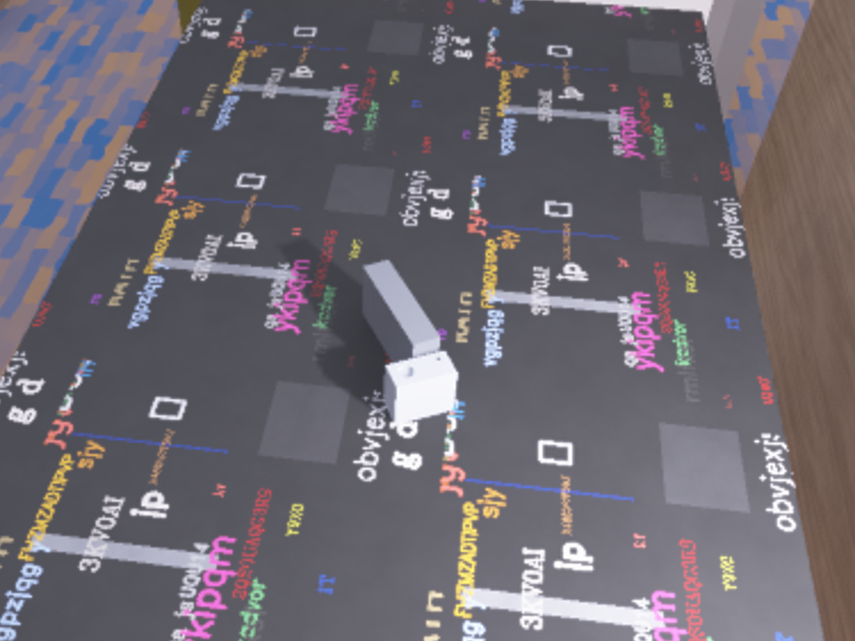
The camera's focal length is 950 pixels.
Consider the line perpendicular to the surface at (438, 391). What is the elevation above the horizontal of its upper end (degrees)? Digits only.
1

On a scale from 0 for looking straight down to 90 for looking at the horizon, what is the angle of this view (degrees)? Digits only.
47

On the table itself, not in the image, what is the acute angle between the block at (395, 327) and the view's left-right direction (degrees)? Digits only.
64

